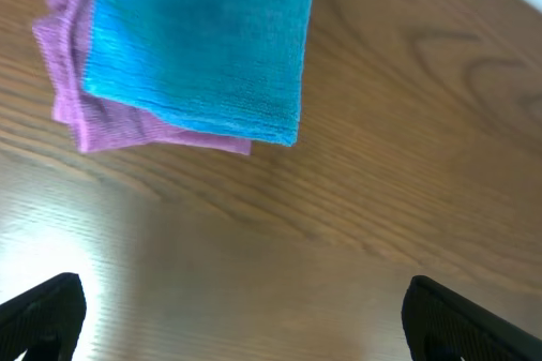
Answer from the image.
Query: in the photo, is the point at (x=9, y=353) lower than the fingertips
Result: yes
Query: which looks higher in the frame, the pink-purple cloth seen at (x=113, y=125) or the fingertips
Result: the pink-purple cloth seen at (x=113, y=125)
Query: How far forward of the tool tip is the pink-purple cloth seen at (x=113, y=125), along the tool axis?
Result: 162 mm
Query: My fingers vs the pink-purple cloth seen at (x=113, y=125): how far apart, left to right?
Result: 89 mm left
